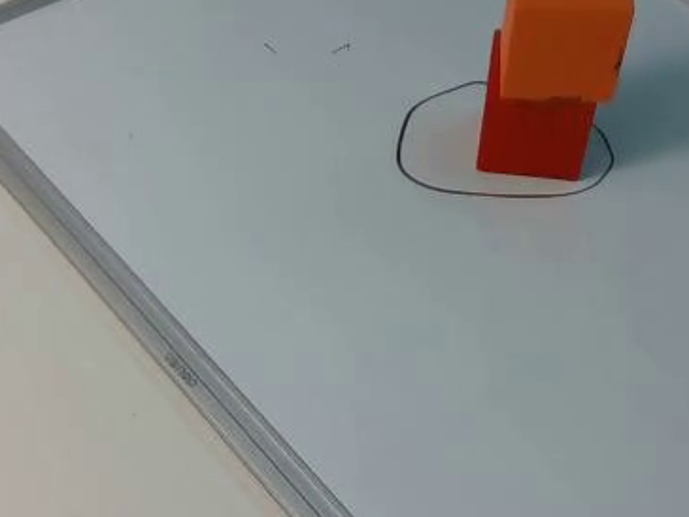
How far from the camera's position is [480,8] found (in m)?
0.685

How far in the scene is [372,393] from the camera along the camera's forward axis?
1.593 feet

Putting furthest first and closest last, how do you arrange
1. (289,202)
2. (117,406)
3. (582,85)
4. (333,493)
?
(289,202) > (582,85) > (117,406) > (333,493)

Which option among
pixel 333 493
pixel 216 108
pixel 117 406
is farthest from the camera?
pixel 216 108

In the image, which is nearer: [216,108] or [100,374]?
[100,374]

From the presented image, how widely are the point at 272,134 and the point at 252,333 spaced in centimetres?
13.6

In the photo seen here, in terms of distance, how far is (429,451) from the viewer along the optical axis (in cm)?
46.4

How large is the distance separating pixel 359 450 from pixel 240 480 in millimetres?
50

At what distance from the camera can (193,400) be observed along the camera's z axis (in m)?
0.487

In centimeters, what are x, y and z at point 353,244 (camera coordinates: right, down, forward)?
(0.4, -0.7, 54.8)

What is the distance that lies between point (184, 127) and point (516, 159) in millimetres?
174

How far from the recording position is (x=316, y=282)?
531 mm

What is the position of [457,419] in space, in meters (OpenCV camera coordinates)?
(0.047, 0.067, 0.475)

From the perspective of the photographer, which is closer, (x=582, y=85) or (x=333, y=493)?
(x=333, y=493)

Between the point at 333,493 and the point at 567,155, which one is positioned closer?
the point at 333,493

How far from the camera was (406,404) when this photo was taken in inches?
18.94

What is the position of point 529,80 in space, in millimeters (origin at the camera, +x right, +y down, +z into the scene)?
(83, -80, 529)

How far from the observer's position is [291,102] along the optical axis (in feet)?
2.048

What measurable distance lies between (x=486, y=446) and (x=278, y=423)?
0.086m

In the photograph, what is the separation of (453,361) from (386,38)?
239mm

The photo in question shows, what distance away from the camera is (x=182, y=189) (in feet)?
1.895

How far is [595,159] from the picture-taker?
1.935 feet

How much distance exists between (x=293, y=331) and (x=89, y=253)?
0.361 ft
